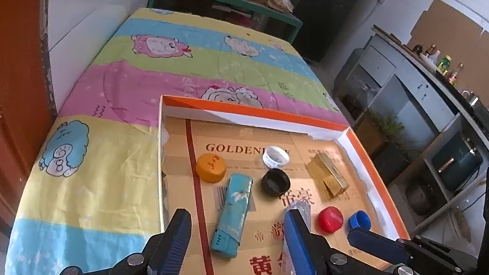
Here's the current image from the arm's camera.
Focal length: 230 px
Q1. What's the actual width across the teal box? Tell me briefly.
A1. Somewhere near 0.023 metres.

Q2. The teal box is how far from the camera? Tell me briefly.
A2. 0.194 metres.

